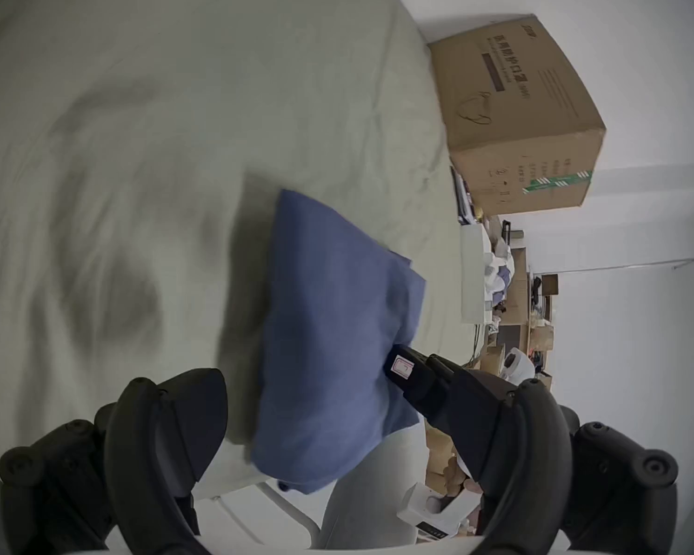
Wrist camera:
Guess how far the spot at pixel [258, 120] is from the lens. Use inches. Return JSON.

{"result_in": 6.4}

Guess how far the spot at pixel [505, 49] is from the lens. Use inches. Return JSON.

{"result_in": 22.4}

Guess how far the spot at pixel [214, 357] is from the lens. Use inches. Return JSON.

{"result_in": 5.5}

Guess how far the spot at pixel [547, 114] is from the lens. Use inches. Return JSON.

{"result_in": 19.7}

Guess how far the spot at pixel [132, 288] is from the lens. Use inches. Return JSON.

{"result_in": 4.1}

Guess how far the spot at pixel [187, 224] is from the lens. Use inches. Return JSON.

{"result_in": 5.0}

